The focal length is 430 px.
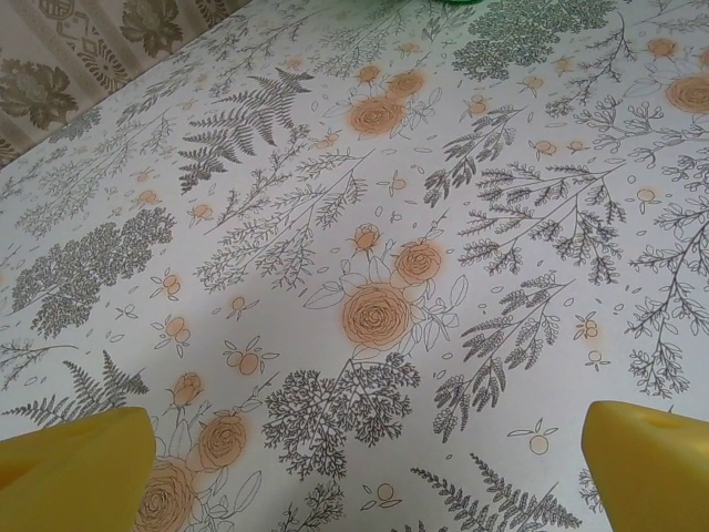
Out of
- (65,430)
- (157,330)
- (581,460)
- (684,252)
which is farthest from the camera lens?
(157,330)

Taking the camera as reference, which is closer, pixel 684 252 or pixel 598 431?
pixel 598 431

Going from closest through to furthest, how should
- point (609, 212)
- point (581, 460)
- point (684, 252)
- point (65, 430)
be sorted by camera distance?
1. point (65, 430)
2. point (581, 460)
3. point (684, 252)
4. point (609, 212)

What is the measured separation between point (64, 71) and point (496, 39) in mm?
428

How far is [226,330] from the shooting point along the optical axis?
0.262m

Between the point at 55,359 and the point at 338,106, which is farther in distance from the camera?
the point at 338,106

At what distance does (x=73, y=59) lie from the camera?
44.1 centimetres

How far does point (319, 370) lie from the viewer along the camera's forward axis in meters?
0.236

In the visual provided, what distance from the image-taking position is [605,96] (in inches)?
11.73

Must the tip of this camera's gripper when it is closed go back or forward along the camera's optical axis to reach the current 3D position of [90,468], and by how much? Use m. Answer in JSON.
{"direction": "back", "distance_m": 0.018}

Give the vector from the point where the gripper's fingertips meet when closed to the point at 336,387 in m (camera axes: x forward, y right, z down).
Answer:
(0.135, -0.014, 0.030)

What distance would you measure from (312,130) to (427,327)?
0.638ft

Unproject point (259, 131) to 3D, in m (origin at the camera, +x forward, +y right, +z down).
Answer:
(0.359, -0.082, -0.113)

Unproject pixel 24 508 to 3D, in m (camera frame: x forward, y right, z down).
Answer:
(0.062, -0.048, 0.035)

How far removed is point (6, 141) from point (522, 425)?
21.23 inches

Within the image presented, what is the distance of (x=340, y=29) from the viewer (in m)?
0.418

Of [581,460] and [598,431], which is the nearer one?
[598,431]

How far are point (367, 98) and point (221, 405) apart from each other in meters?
0.257

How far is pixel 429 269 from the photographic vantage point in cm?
25.5

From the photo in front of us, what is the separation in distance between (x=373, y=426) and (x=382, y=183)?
0.161m

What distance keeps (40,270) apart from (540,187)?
365 mm

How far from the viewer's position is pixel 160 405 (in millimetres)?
245

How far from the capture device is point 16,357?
0.939ft

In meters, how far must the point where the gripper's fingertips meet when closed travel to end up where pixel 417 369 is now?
0.136

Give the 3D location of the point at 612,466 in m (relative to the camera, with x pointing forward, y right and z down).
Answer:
(0.085, 0.050, 0.040)

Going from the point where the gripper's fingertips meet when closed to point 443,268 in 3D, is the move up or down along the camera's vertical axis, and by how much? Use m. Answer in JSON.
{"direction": "up", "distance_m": 0.033}

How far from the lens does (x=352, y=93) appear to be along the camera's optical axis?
36.0 cm
